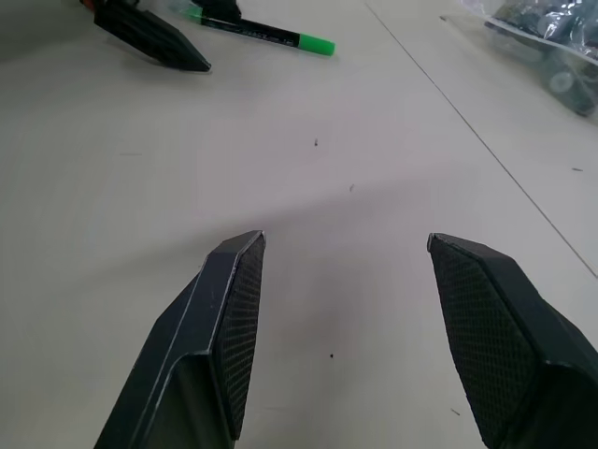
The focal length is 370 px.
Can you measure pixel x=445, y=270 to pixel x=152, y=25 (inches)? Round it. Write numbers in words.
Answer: ten inches
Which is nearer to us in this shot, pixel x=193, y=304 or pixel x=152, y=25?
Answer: pixel x=193, y=304
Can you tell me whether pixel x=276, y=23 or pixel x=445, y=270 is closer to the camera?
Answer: pixel x=445, y=270
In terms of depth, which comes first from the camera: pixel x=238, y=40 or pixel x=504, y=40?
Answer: pixel x=238, y=40
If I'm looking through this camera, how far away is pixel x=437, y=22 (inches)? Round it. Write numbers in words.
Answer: nineteen inches
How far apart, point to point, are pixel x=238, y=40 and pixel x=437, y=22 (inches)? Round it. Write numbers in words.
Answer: eleven inches
